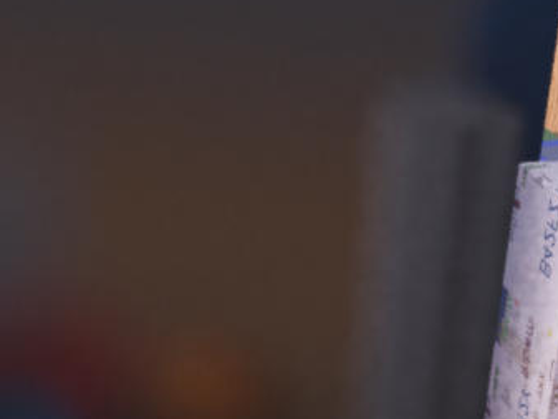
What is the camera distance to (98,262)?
1.078 ft

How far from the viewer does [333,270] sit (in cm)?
37.3

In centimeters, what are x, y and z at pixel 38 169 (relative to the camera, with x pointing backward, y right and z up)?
(-30.6, -7.6, 1.2)

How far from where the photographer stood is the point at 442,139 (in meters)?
0.37

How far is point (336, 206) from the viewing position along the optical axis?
36.1cm

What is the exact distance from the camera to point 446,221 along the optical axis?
387mm

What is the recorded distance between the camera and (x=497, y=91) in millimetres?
371

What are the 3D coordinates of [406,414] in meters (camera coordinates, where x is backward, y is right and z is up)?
(-0.422, 0.053, -0.086)

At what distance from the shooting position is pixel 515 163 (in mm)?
390

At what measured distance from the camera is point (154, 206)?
329mm

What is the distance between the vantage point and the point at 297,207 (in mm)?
354

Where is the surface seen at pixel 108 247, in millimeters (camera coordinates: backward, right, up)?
(-328, -57, -13)
